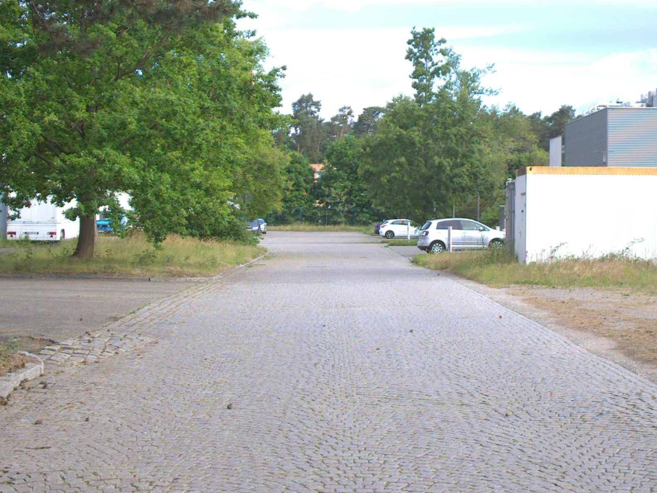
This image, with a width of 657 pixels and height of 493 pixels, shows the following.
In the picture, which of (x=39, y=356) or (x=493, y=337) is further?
(x=493, y=337)

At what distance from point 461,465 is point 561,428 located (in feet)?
5.92

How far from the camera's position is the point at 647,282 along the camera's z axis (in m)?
31.2

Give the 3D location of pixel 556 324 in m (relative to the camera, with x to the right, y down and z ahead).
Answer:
(3.25, 1.11, 20.20)

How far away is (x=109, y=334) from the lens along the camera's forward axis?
18.2 metres

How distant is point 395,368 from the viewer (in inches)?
561

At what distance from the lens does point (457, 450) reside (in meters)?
9.40

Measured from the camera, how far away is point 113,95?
3602 cm

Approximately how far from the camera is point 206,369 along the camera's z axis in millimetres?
14280

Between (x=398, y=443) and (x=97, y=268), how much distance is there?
2684 centimetres

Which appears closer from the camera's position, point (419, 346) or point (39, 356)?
point (39, 356)

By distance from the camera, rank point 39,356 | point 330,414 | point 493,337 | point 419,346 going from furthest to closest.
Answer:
point 493,337
point 419,346
point 39,356
point 330,414

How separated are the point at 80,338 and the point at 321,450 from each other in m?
8.05

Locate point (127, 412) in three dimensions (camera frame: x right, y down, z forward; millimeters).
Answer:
(-1588, 1306, 11239)

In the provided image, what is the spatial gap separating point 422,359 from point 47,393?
444cm

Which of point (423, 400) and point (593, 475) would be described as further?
point (423, 400)

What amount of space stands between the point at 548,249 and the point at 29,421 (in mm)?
26300

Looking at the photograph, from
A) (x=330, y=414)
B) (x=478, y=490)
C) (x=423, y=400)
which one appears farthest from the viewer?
(x=423, y=400)

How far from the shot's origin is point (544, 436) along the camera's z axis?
9933mm

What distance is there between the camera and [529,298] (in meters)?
26.6

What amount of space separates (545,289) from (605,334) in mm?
11148

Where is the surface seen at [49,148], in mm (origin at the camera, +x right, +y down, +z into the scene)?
(-7009, -2445, 35777)

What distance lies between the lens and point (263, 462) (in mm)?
8862
